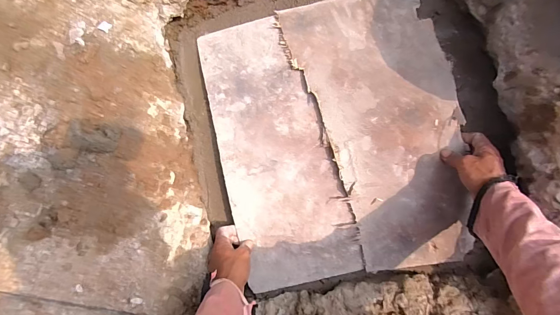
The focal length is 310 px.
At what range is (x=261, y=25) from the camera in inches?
23.76

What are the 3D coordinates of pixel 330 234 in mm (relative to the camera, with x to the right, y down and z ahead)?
(89, 135, 555)

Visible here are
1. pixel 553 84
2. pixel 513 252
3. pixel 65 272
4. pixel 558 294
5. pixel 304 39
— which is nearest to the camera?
pixel 558 294

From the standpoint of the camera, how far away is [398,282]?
20.63 inches

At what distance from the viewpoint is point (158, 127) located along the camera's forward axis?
1.627 feet

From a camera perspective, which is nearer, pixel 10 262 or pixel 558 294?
pixel 558 294

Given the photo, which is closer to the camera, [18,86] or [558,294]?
[558,294]

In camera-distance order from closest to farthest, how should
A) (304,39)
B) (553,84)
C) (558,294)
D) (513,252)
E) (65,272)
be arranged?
(558,294) < (513,252) < (553,84) < (65,272) < (304,39)

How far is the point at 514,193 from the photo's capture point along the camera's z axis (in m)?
0.403

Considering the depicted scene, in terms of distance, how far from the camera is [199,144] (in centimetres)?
62.3

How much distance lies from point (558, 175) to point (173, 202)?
0.558 m

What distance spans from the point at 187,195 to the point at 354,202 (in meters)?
0.286

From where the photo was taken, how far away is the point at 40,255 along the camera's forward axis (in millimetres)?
489

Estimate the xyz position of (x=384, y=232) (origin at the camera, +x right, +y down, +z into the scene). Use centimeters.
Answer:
(17.9, 12.8, 53.8)

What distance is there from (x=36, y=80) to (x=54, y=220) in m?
0.222

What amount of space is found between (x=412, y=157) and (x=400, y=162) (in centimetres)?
2.2

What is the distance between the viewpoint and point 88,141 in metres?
0.460

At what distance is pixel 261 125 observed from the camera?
580 millimetres

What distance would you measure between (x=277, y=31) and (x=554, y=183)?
49.8cm

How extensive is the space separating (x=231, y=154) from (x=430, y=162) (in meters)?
0.348

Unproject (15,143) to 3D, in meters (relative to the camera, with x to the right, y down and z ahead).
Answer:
(-0.410, -0.023, 0.500)

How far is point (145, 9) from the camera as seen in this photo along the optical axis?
0.531 metres

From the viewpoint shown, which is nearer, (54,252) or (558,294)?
(558,294)
